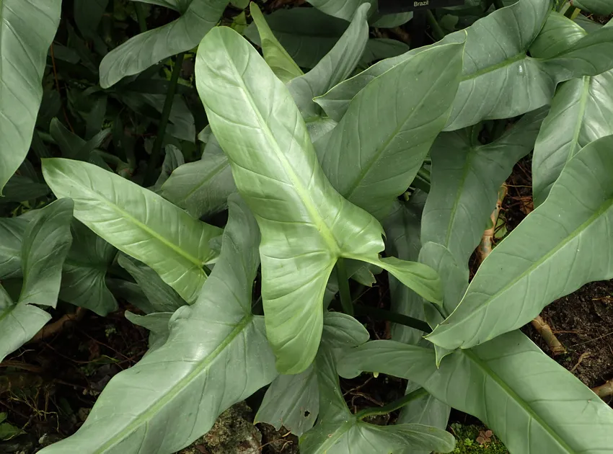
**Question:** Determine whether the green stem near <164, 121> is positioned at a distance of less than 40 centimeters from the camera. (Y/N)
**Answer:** N

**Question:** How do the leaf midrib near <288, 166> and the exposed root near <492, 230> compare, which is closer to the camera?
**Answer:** the leaf midrib

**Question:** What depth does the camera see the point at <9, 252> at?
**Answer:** roughly 81.7 centimeters

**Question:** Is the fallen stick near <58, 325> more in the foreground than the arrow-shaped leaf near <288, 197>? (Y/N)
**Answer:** N

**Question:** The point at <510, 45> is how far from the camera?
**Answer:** roughly 76.4 centimeters

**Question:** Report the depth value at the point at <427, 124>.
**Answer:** roughly 67.3 centimeters

